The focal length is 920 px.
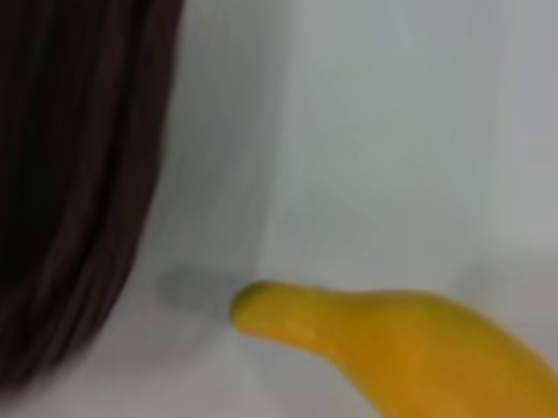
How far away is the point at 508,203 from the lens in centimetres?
29.9

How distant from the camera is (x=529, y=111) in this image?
308 millimetres

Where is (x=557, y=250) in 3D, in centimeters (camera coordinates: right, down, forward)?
(9.0, 1.4, 29.3)

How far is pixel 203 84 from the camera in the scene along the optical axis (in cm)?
32.3

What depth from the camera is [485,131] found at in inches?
12.09

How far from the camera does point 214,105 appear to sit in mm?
320

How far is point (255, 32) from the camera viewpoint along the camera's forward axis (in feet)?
1.07

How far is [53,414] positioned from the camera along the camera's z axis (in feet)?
0.97

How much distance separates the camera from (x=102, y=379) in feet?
0.98

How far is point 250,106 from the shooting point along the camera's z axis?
31.8cm
